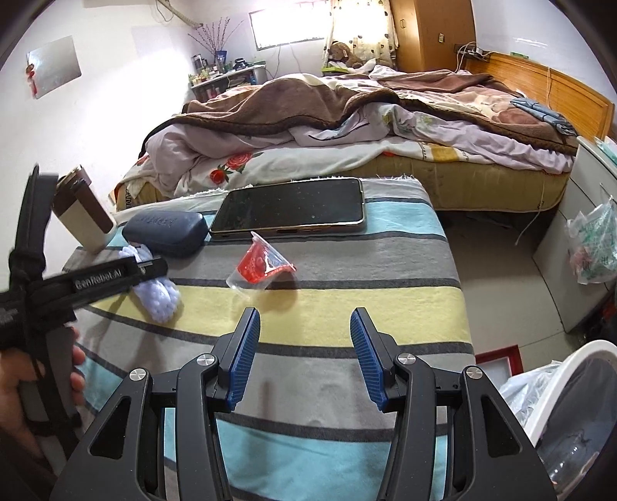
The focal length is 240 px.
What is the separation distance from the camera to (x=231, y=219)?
24.5cm

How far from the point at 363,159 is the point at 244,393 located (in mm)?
575

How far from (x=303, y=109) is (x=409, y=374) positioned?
0.761 m

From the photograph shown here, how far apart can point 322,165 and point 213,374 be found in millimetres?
589

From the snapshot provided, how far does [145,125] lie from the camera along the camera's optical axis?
1365mm

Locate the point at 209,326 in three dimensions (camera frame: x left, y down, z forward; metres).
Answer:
(0.072, 0.055, 0.170)

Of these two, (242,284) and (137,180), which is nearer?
(242,284)

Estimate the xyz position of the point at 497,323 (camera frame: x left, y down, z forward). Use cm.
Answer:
(-63.6, 21.9, 55.4)

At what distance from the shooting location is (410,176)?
1.836ft

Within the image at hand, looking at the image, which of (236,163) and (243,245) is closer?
(243,245)

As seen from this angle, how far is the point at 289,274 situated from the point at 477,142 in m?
0.716

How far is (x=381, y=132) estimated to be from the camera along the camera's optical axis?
578mm

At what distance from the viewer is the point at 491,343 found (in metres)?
0.517

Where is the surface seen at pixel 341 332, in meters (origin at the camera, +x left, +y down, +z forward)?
(-0.025, 0.050, 0.148)

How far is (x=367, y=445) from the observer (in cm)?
9.4

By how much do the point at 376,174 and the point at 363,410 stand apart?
0.573 meters

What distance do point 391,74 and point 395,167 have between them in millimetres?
1121

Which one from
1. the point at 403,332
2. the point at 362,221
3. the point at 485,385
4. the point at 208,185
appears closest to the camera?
the point at 485,385

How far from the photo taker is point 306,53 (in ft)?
6.085

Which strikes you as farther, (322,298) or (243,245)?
(243,245)

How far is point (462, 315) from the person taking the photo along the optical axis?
0.137 meters

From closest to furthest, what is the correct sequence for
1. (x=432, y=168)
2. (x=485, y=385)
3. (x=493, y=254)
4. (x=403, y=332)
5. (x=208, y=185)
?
1. (x=485, y=385)
2. (x=403, y=332)
3. (x=432, y=168)
4. (x=208, y=185)
5. (x=493, y=254)

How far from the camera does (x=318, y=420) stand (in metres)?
0.112
